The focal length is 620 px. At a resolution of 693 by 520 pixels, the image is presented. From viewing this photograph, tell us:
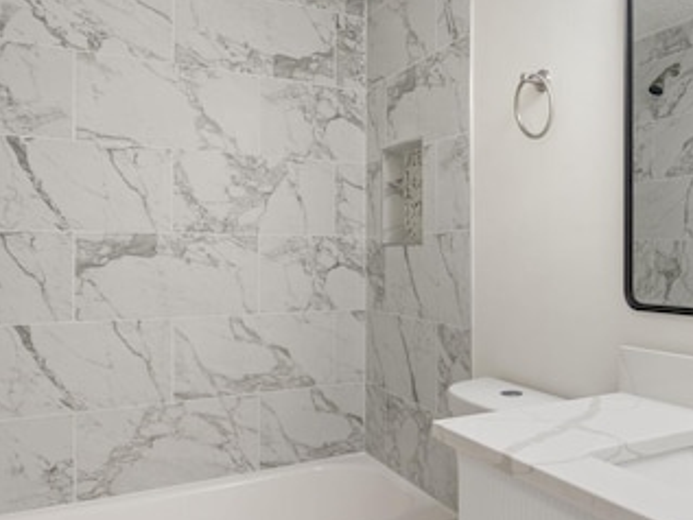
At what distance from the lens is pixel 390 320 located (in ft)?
8.35

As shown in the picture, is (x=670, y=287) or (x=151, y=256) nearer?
(x=670, y=287)

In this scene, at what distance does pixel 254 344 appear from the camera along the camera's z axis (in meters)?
2.60

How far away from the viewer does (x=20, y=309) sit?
234 cm

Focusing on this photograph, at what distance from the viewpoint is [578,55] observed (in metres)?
1.54

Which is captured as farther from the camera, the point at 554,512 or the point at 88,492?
the point at 88,492

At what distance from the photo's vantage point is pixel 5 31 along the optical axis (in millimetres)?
2316

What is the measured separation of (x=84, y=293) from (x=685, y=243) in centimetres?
201

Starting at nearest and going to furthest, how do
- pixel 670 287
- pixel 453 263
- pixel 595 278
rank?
pixel 670 287 → pixel 595 278 → pixel 453 263

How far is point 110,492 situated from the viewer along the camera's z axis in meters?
2.42

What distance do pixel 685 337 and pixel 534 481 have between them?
1.98ft

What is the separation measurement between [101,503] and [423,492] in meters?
1.13

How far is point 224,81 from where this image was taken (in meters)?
2.55

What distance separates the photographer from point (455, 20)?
2.10 m

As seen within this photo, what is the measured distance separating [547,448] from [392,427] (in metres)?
1.62

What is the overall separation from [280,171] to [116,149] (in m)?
0.59

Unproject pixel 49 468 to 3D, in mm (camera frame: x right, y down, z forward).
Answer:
(-999, 725, 2360)

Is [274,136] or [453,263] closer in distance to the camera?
[453,263]

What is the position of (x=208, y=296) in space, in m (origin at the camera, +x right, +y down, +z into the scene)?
(-0.51, 0.14, 2.54)

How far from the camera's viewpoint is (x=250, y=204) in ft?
8.49

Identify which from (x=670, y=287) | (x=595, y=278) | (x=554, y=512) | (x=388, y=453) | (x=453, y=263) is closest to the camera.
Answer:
(x=554, y=512)

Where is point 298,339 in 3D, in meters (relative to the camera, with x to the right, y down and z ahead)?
(-0.18, 0.33, 2.66)

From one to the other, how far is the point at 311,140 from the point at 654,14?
1.60 metres
